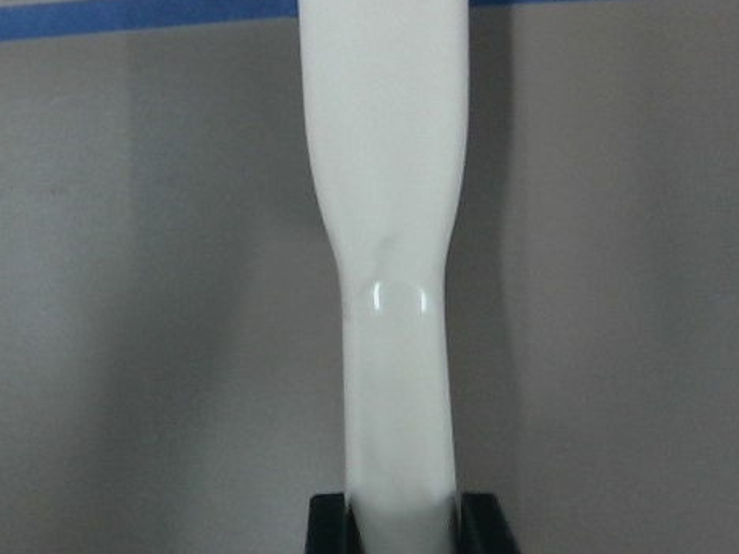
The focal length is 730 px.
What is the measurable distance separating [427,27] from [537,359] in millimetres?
108

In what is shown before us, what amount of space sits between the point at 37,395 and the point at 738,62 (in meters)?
0.233

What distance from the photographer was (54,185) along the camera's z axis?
0.718ft

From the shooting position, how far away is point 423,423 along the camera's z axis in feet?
0.499

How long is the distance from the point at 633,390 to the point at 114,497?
16.3 cm

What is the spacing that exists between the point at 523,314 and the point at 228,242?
0.301 ft

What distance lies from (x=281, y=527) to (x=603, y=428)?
0.103 metres

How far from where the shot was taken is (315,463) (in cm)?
22.4

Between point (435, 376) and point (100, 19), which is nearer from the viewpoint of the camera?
point (435, 376)

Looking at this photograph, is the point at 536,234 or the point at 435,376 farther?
the point at 536,234

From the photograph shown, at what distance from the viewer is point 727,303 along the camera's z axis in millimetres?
223

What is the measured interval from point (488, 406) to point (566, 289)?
0.042 m

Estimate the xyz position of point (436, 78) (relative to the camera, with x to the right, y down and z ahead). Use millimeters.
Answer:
(15, -44, 162)

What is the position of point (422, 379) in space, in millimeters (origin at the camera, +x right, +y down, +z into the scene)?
(11, 22, 154)

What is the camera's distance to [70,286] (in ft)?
0.723

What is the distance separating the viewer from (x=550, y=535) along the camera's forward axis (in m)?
0.226

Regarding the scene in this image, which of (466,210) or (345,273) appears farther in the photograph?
(466,210)

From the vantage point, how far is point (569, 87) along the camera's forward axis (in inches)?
8.63

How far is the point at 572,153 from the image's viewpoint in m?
0.220

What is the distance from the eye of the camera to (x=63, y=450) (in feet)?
0.732

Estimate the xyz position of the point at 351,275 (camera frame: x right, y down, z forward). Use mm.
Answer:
(-4, 0, 160)
